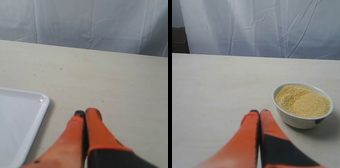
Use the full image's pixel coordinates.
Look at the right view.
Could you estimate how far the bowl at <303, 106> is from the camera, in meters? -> Approximately 0.366 m.
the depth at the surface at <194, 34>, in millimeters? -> Approximately 773 mm.
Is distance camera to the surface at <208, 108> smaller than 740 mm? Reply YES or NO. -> YES.
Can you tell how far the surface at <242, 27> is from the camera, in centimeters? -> Approximately 75.6 cm.
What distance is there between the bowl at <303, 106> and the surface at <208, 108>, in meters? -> Approximately 0.220 m.
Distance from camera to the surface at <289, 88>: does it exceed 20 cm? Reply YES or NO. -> YES.
